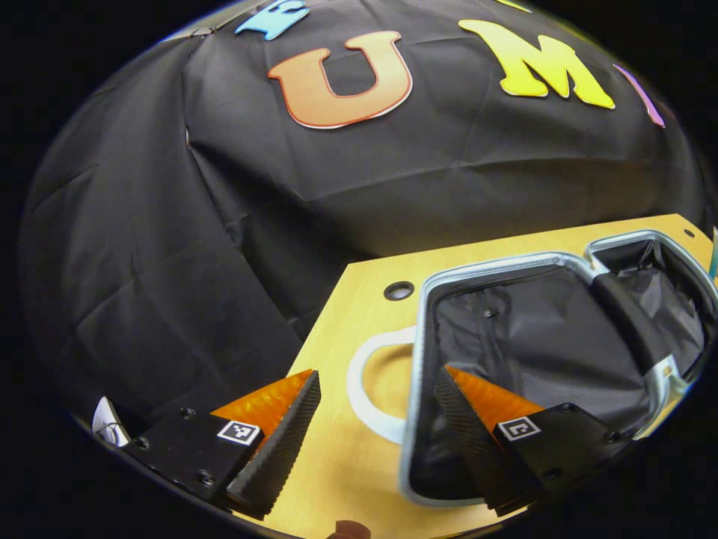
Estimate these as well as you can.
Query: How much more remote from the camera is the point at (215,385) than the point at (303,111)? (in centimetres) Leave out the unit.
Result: 9.9
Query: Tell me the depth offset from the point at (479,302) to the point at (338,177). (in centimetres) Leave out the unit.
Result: 19.6
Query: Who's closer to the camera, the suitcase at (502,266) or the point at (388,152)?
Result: suitcase at (502,266)
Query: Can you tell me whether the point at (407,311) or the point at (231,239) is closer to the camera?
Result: point at (407,311)
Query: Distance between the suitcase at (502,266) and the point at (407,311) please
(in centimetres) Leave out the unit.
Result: 14.0
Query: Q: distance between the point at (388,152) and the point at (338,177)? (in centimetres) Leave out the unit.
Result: 10.8
